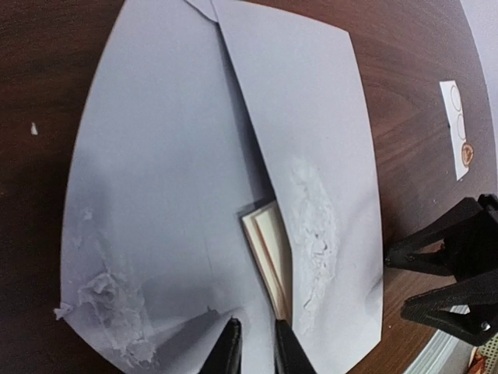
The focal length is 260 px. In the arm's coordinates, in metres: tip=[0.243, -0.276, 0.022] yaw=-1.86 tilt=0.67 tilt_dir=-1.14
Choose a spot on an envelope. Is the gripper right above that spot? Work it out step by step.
Envelope: at (226, 107)
Spot straight below the gripper: (243, 318)
Error right in the picture ≈ -0.009 m
Error up in the picture ≈ 0.086 m
Picture right, in the arm's axes = (cos(yaw), sin(yaw)) = (cos(-1.86), sin(-1.86)) = (-0.285, -0.958)
Picture up, in the arm's axes = (-sin(yaw), cos(yaw)) = (0.958, -0.285)
Move = error right · picture right + error up · picture up = -0.009 · (-0.285, -0.958) + 0.086 · (0.958, -0.285) = (0.085, -0.016) m
Target = tip + move = (0.243, -0.276) + (0.085, -0.016) = (0.328, -0.292) m
Distance to move = √(0.085² + (-0.016)²) = 0.086 m
Lined up (within 0.02 m)? 0.086 ≥ 0.02, so no
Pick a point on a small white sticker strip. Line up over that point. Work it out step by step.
Small white sticker strip: at (450, 91)
Spot straight below the gripper: (243, 318)
Error right in the picture ≈ 0.273 m
Error up in the picture ≈ 0.178 m
Picture right, in the arm's axes = (cos(yaw), sin(yaw)) = (cos(-1.86), sin(-1.86)) = (-0.285, -0.958)
Picture up, in the arm's axes = (-sin(yaw), cos(yaw)) = (0.958, -0.285)
Move = error right · picture right + error up · picture up = 0.273 · (-0.285, -0.958) + 0.178 · (0.958, -0.285) = (0.093, -0.312) m
Target = tip + move = (0.243, -0.276) + (0.093, -0.312) = (0.336, -0.588) m
Distance to move = √(0.093² + (-0.312)²) = 0.326 m
Lined up to begin with (within 0.02 m)? 0.326 ≥ 0.02, so no
